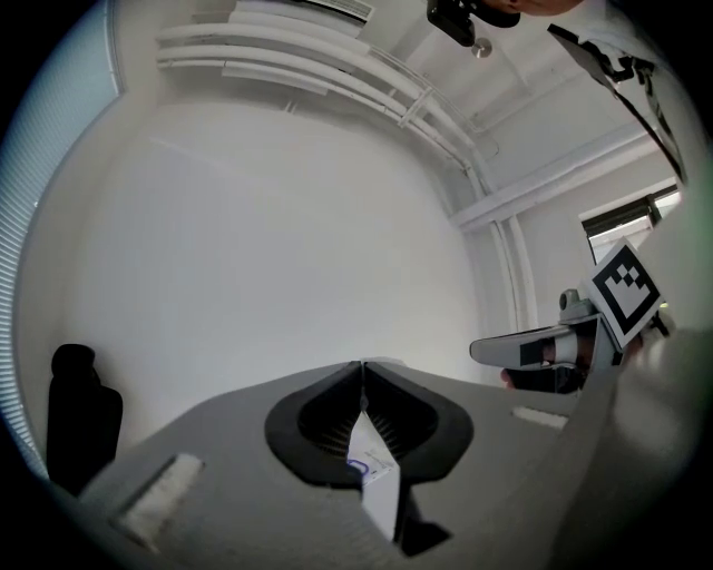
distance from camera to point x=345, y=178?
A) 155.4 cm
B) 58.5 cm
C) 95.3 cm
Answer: C)
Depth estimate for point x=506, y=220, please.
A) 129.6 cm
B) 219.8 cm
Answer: A)
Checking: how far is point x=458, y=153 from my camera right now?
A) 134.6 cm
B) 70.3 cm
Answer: A)
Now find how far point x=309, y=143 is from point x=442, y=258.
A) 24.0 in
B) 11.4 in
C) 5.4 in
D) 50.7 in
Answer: D)
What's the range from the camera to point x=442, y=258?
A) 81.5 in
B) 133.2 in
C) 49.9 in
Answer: C)
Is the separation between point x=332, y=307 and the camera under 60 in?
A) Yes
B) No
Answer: A)
